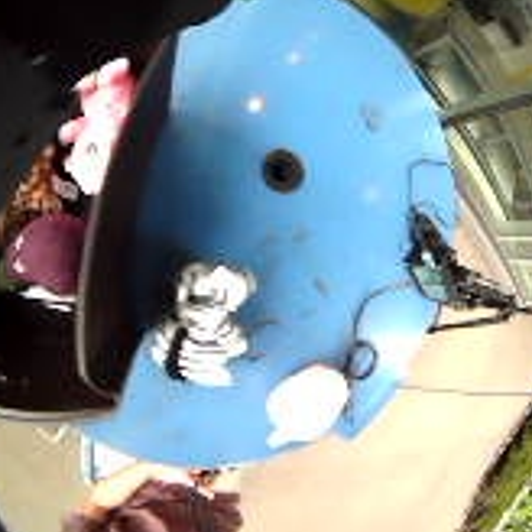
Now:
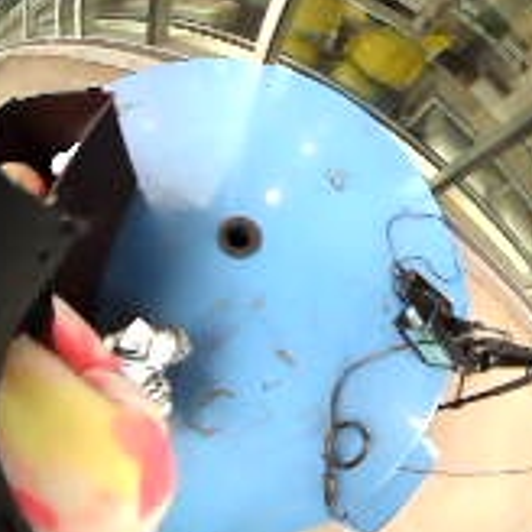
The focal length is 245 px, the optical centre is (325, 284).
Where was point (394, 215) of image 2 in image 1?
[415, 161]
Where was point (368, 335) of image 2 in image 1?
[386, 271]
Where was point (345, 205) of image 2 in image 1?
[376, 148]
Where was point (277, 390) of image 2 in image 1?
[312, 318]
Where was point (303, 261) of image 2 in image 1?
[339, 199]
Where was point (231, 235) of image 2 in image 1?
[277, 168]
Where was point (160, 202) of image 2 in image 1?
[204, 128]
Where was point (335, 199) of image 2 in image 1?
[368, 140]
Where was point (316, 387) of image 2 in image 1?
[342, 314]
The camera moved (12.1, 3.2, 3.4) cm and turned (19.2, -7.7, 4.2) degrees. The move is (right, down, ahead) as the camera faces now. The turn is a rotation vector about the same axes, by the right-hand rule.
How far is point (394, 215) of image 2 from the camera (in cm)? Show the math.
In image 1: (415, 161)
Lens distortion: too large to triangulate
Estimated depth ≈ 54.5 cm
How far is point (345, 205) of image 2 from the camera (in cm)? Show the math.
In image 1: (376, 148)
Lens distortion: too large to triangulate
Estimated depth ≈ 49.2 cm
